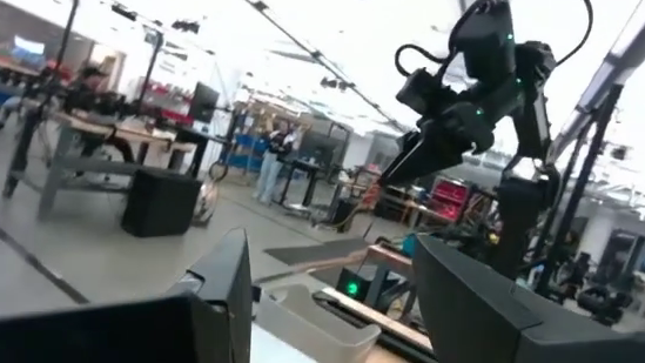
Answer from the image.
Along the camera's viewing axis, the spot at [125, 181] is 3.874 meters out.
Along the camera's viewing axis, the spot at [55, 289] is 2.197 meters out.
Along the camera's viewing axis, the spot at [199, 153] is 4.543 meters out.
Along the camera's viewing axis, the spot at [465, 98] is 0.454 meters out.
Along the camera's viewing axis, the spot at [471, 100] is 0.449 meters out.
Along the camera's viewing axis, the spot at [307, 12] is 5.068 meters out.
